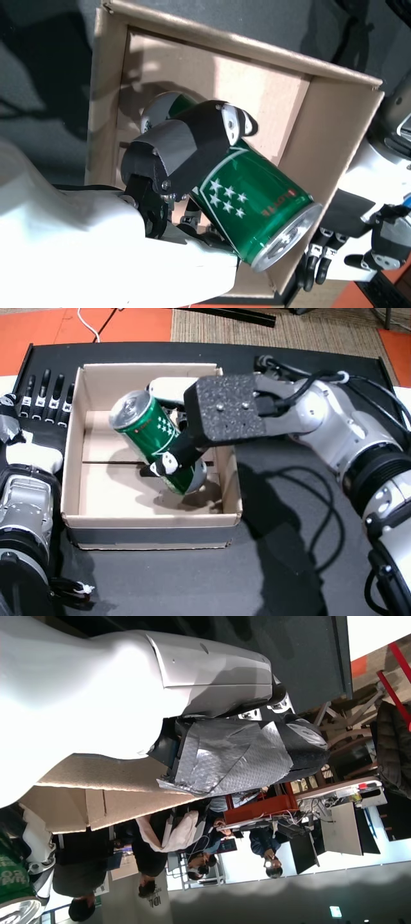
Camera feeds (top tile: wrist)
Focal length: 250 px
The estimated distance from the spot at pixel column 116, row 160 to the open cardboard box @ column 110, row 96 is 8.4cm.
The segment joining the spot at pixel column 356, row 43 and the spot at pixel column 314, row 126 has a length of 10.4cm.
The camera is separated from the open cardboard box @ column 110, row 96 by 18.9cm.
